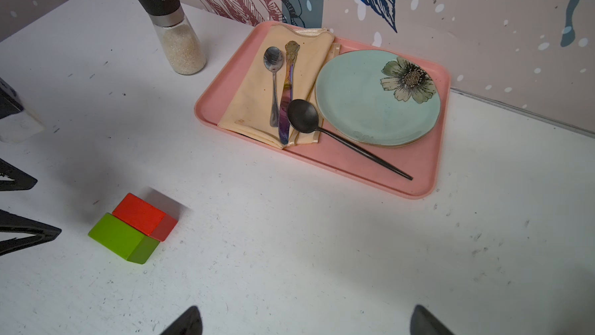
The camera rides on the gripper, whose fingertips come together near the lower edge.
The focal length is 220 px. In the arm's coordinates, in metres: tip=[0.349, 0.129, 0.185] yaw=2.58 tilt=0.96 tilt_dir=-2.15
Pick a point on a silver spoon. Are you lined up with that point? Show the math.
Silver spoon: at (273, 78)
Spot straight below the gripper: (302, 318)
Gap right in the image ≈ -0.057 m
Gap up in the image ≈ 0.342 m
Image right, in the arm's axes = (cos(yaw), sin(yaw)) = (cos(2.58), sin(2.58)) = (-0.846, 0.533)
Image up, in the arm's axes = (-sin(yaw), cos(yaw)) = (-0.533, -0.846)
Move = gap right × image right + gap up × image up = -0.057 × (-0.846, 0.533) + 0.342 × (-0.533, -0.846) = (-0.134, -0.320) m
New position = tip + move = (0.349, 0.129) + (-0.134, -0.320) = (0.215, -0.191) m
Length of the move = √((-0.134)² + (-0.320)²) = 0.347 m
Lined up (within 0.02 m)? 0.347 ≥ 0.02, so no
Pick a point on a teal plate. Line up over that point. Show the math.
Teal plate: at (368, 102)
Spot straight below the gripper: (302, 318)
Gap right in the image ≈ 0.103 m
Gap up in the image ≈ 0.294 m
Image right, in the arm's axes = (cos(yaw), sin(yaw)) = (cos(2.58), sin(2.58)) = (-0.846, 0.533)
Image up, in the arm's axes = (-sin(yaw), cos(yaw)) = (-0.533, -0.846)
Move = gap right × image right + gap up × image up = 0.103 × (-0.846, 0.533) + 0.294 × (-0.533, -0.846) = (-0.244, -0.194) m
New position = tip + move = (0.349, 0.129) + (-0.244, -0.194) = (0.105, -0.065) m
Length of the move = √((-0.244)² + (-0.194)²) = 0.312 m
Lined up already (within 0.02 m)? 0.312 ≥ 0.02, so no
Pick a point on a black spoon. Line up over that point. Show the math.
Black spoon: at (302, 115)
Spot straight below the gripper: (302, 318)
Gap right in the image ≈ -0.006 m
Gap up in the image ≈ 0.257 m
Image right, in the arm's axes = (cos(yaw), sin(yaw)) = (cos(2.58), sin(2.58)) = (-0.846, 0.533)
Image up, in the arm's axes = (-sin(yaw), cos(yaw)) = (-0.533, -0.846)
Move = gap right × image right + gap up × image up = -0.006 × (-0.846, 0.533) + 0.257 × (-0.533, -0.846) = (-0.132, -0.221) m
New position = tip + move = (0.349, 0.129) + (-0.132, -0.221) = (0.217, -0.092) m
Length of the move = √((-0.132)² + (-0.221)²) = 0.257 m
Lined up already (within 0.02 m)? 0.257 ≥ 0.02, so no
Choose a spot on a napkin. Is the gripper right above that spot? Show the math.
Napkin: at (252, 95)
Spot straight below the gripper: (302, 318)
Gap right in the image ≈ -0.089 m
Gap up in the image ≈ 0.301 m
Image right, in the arm's axes = (cos(yaw), sin(yaw)) = (cos(2.58), sin(2.58)) = (-0.846, 0.533)
Image up, in the arm's axes = (-sin(yaw), cos(yaw)) = (-0.533, -0.846)
Move = gap right × image right + gap up × image up = -0.089 × (-0.846, 0.533) + 0.301 × (-0.533, -0.846) = (-0.085, -0.302) m
New position = tip + move = (0.349, 0.129) + (-0.085, -0.302) = (0.264, -0.173) m
Length of the move = √((-0.085)² + (-0.302)²) = 0.314 m
Lined up (within 0.02 m)? 0.314 ≥ 0.02, so no
